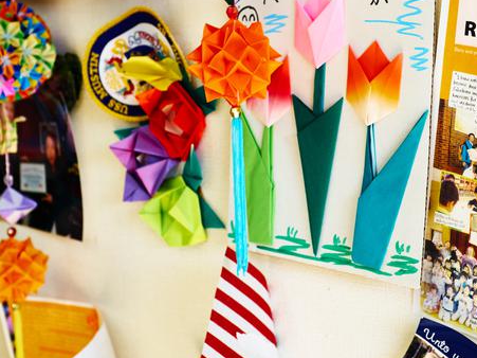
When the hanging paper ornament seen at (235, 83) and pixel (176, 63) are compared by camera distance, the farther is pixel (176, 63).
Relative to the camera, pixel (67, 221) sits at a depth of 96.8 centimetres.
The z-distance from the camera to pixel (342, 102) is 74.7 centimetres.
